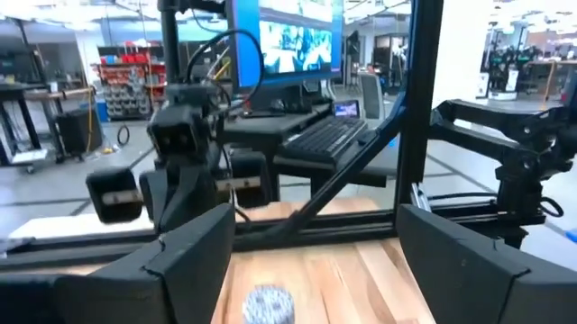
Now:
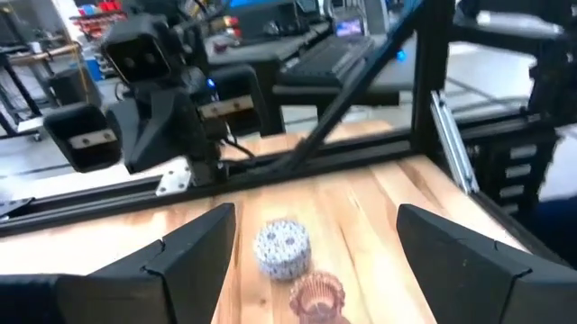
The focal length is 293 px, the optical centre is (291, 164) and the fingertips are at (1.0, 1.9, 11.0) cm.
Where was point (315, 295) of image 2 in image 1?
out of view
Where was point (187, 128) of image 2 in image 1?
[205, 198]
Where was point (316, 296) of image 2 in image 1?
out of view
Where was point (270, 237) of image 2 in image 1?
[258, 300]
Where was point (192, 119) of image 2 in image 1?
[210, 191]
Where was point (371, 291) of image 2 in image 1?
out of view
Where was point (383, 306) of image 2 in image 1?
out of view
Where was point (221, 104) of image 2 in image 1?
[234, 181]
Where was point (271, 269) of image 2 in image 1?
out of view
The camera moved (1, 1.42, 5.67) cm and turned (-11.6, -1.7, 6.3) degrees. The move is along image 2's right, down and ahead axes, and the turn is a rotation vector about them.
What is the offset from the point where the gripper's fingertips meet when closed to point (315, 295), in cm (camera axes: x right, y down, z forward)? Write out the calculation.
Same point in image 1: out of view, so can't triangulate
Estimated depth ≈ 20.5 cm
Right of the camera = (x - centre x) * depth / focal length = (315 - 291) * 20.5 / 293 = 1.7 cm
Down from the camera = (y - centre y) * depth / focal length = (295 - 164) * 20.5 / 293 = 9.2 cm
Offset = (right, down, depth) - fingertips = (1.7, 9.2, 20.5) - (1.0, 1.9, 11.0) = (0.7, 7.3, 9.5) cm
Between the fingers? no
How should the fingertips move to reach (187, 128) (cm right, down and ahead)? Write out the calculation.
Same point in image 1: (205, 198)
Lens distortion: small
Corrected for the turn = (205, 198) rotated by (11.6, 1.7, -6.3) degrees = (216, 147)
Shift in x = 216 - 187 = 29 px
Pixels from centre = 216 - 291 = -75 px
Depth = (focal length * move right - pixels from centre * move ahead) / shift = (293 * 1 - (-75) * 5.67) / 29 = (293 - (-425.25)) / 29 = 718.25 / 29 = 24.8 cm
Right of the camera = (x - centre x) * depth / focal length = (187 - 291) * 24.8 / 293 = -8.8 cm
Down from the camera = (y - centre y) * depth / focal length = (128 - 164) * 24.8 / 293 = -3.0 cm
Offset = (right, down, depth) - fingertips = (-8.8, -3.0, 24.8) - (1.0, 1.9, 11.0) = (-9.8, -4.9, 13.8) cm
Between the fingers? no
